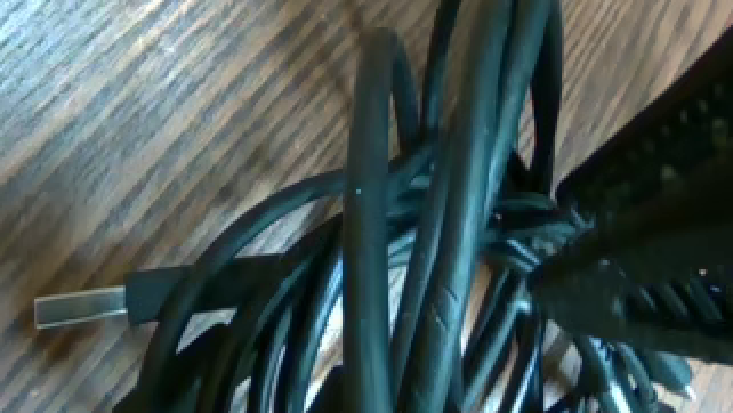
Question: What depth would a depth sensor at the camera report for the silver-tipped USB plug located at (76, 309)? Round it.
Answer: 13 centimetres

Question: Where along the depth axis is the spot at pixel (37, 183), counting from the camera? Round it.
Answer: 13 centimetres

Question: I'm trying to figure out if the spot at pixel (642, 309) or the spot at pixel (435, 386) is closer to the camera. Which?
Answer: The spot at pixel (435, 386)

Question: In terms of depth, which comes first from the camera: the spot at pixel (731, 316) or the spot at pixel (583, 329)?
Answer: The spot at pixel (731, 316)

